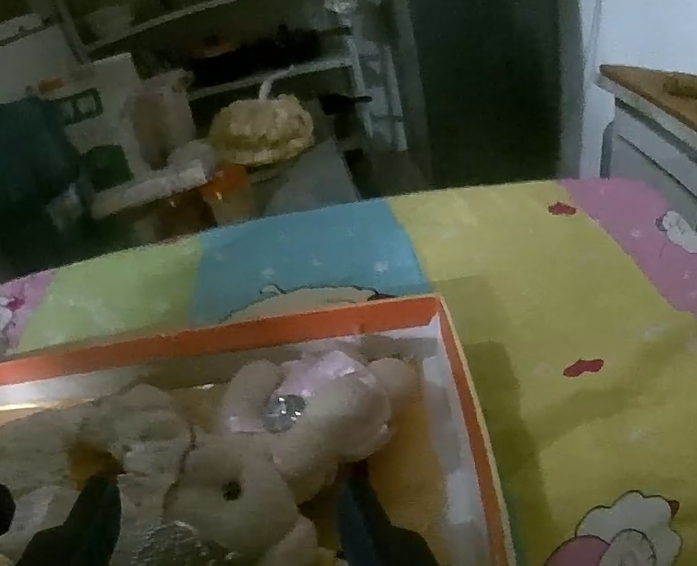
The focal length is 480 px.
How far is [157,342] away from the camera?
7.55 inches

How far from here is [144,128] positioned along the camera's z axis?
3.902 feet

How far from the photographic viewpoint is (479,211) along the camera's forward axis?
0.985 feet

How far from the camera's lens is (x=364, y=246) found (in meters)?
0.284

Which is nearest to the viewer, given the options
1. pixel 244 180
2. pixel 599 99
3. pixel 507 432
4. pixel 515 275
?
pixel 507 432

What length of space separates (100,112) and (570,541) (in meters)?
1.288

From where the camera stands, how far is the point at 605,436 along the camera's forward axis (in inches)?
6.37

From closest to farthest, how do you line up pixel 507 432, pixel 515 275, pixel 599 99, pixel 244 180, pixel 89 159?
pixel 507 432 < pixel 515 275 < pixel 244 180 < pixel 89 159 < pixel 599 99

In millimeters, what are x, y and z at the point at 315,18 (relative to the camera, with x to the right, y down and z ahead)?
(-70, -1115, 1777)

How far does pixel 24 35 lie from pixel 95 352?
59.56 inches

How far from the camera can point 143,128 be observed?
1.185 meters

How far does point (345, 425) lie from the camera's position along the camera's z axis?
13.6 centimetres

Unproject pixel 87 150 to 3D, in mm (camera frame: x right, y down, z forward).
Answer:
(-651, -372, 1074)

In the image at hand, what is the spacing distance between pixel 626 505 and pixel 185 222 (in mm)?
888

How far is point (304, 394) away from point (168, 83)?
4.194ft

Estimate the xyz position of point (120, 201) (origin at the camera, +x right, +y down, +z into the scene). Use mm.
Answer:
(-434, -172, 846)

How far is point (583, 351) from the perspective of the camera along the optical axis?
0.197 meters

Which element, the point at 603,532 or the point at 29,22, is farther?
the point at 29,22

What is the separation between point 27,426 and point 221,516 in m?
0.103

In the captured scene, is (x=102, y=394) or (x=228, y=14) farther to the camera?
(x=228, y=14)

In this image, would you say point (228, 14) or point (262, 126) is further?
point (228, 14)

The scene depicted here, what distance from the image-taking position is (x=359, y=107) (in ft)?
6.128

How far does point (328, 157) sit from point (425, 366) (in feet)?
3.154
